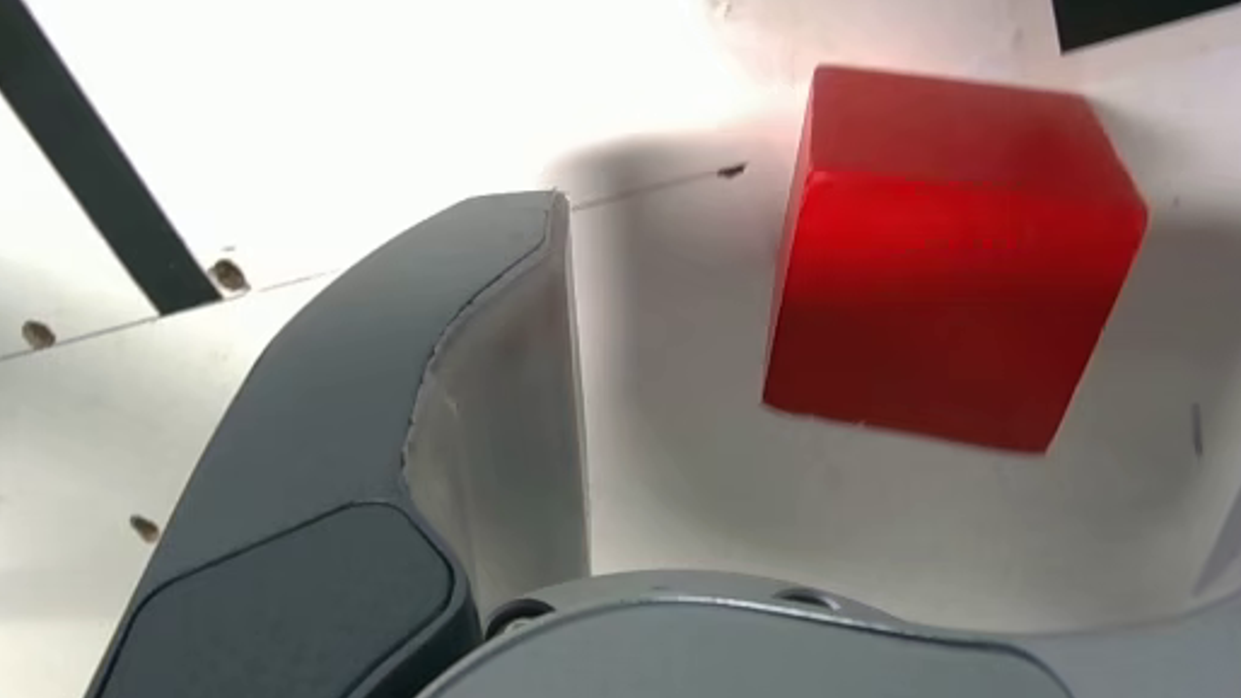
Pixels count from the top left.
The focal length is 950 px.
Operator: How far is the red cube at 952,288 from where the picture was taken in cm? Tell me briefly.
Robot: It's 11.7 cm away.
Operator: Is the red cube at 952,288 small enough across to fit a 1.8 cm opening? (Y/N)
Robot: N
Operator: Estimate the distance from the camera to the straight black tape strip at 8,47. (Unit: cm) Tell me briefly.
Robot: Somewhere near 18.7 cm.
